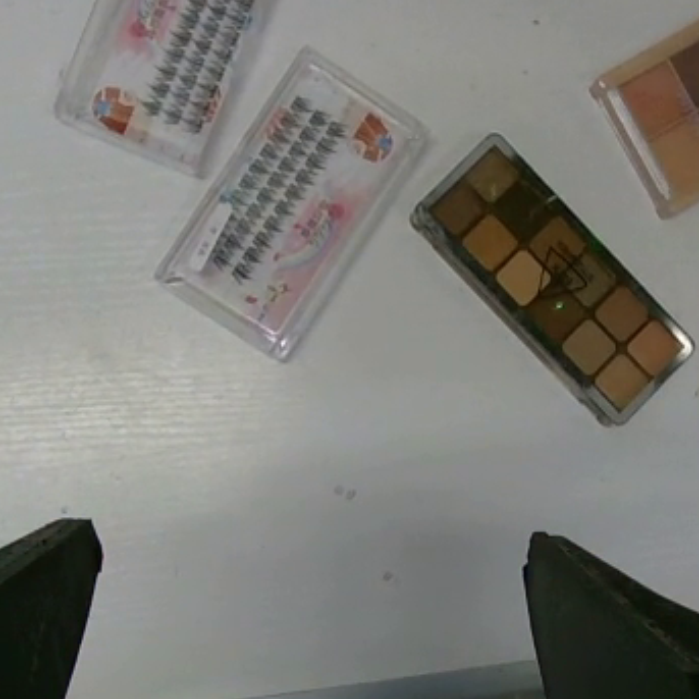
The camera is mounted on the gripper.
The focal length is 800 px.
Question: Is it untrue that the long eyeshadow palette at (494, 219) is not right of the square peach palette at (697, 121)?
Answer: no

Question: Which way does the long eyeshadow palette at (494, 219) travel if it's shoved outward, away from the photo's middle, right or left?
Answer: right

Question: If the square peach palette at (697, 121) were nudged away from the picture's centre line, which way would it travel, right or left?
Answer: right

